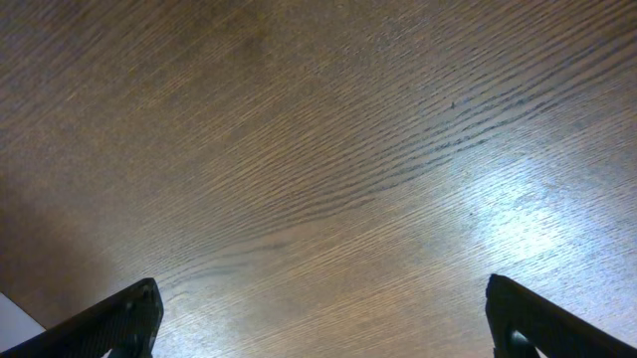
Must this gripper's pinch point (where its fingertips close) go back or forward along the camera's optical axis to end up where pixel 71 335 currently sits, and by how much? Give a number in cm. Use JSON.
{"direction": "back", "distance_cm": 3.1}

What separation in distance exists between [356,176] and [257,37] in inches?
4.31

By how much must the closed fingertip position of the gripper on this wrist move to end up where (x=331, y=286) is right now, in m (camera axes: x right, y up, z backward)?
(0.013, -0.053, -0.166)

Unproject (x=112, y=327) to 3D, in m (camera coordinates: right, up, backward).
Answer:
(-0.047, -0.035, -0.074)

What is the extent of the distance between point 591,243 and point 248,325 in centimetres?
27.7

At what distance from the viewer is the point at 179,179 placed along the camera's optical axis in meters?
0.234

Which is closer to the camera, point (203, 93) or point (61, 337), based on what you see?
point (61, 337)

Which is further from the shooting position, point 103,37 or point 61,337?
point 103,37

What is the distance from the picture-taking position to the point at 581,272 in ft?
0.787

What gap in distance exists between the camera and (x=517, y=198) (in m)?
0.221

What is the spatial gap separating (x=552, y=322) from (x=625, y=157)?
20.7 centimetres

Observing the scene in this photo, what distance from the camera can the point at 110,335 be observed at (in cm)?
7.4

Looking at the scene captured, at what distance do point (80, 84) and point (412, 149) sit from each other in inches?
8.88

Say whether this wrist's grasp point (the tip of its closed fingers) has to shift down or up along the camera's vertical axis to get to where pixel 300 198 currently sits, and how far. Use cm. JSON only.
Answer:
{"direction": "up", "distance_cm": 2.0}

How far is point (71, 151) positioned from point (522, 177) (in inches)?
12.50

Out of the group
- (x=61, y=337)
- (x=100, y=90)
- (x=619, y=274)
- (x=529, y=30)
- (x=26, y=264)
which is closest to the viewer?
(x=61, y=337)

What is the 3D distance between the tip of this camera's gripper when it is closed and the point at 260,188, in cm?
14.6

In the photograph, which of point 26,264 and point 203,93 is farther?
point 26,264

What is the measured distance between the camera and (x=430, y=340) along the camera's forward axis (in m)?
0.276

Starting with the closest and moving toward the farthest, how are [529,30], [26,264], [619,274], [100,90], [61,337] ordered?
[61,337] < [529,30] < [100,90] < [619,274] < [26,264]

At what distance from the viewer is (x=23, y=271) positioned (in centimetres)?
27.9

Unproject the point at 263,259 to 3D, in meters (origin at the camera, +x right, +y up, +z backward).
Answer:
(-0.041, -0.064, -0.256)

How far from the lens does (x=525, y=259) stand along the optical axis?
0.784 ft

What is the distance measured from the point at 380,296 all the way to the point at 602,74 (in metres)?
0.209

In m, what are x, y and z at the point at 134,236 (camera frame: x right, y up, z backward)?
(-0.144, -0.047, -0.256)

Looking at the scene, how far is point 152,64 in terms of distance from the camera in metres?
0.205

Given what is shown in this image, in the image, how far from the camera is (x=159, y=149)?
22.7 centimetres
